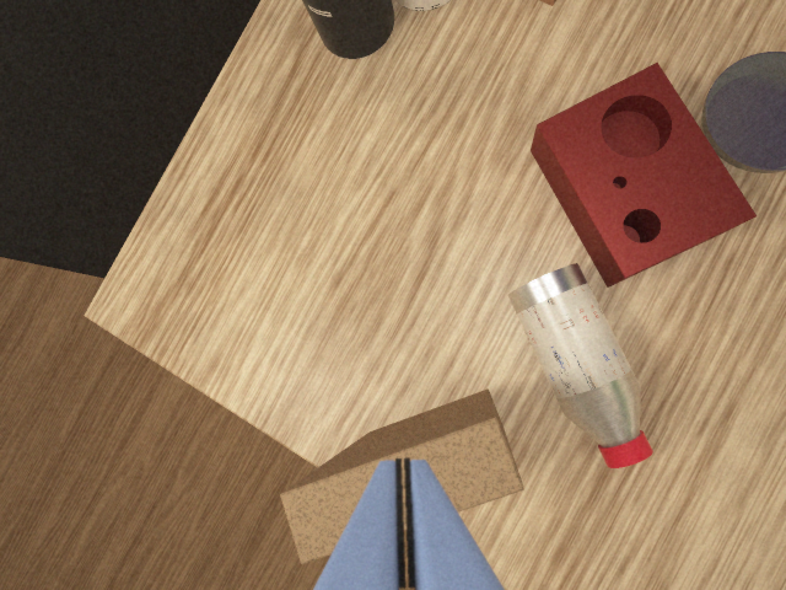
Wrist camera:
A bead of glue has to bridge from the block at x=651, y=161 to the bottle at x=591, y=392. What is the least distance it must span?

0.017 meters.

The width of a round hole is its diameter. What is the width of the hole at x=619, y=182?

0.009 meters.

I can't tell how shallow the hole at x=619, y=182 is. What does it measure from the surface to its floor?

0.014 meters.

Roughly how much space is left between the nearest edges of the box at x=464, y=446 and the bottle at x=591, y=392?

0.040 meters.

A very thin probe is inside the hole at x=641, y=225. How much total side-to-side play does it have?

0.023 meters.

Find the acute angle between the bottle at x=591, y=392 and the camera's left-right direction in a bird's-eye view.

67 deg.

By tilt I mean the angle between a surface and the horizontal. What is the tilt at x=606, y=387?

4 deg.

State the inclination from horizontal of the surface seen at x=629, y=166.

0 deg.

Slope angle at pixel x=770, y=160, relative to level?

0 deg.

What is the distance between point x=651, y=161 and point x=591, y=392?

0.157 meters.

